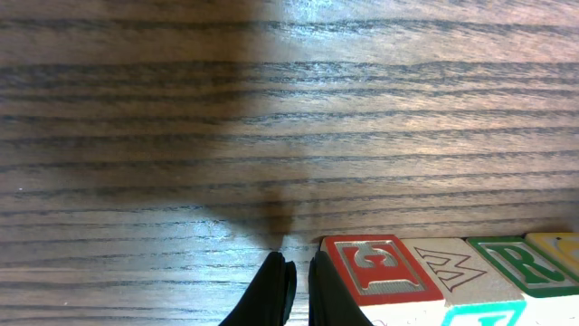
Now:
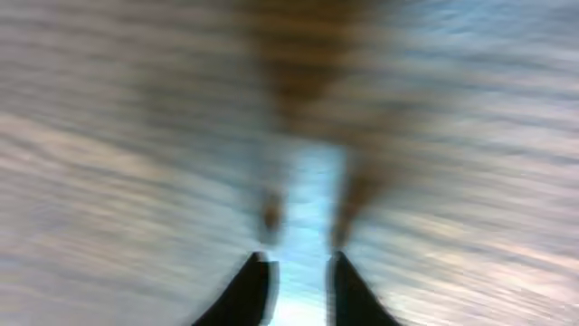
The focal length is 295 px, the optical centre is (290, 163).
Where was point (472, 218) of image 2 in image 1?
[51, 259]
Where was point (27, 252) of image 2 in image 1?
out of view
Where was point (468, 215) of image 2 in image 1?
[44, 257]
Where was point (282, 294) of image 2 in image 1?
out of view
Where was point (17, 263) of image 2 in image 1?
out of view
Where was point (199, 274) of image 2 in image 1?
out of view
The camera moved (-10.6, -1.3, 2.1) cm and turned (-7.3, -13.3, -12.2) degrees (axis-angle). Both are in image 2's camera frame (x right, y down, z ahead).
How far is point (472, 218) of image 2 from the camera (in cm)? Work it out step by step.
Same point in image 1: (51, 259)
Lens distortion: small
With the camera's turn undone = (51, 259) rotated by (7.3, 13.3, 12.2) degrees = (143, 171)
Disparity in x = 143 - 472 = -329 px
Pixels from centre = 143 - 290 = -147 px
Depth = (focal length × move right - pixels from centre × move ahead) / disparity = (295 × (-10.6) - (-147) × 2.1) / (-329) = (-3127 - (-308.7)) / (-329) = -2818.3 / (-329) = 8.6 cm
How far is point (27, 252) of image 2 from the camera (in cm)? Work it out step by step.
Same point in image 1: out of view, so can't triangulate
Depth ≈ 12.0 cm
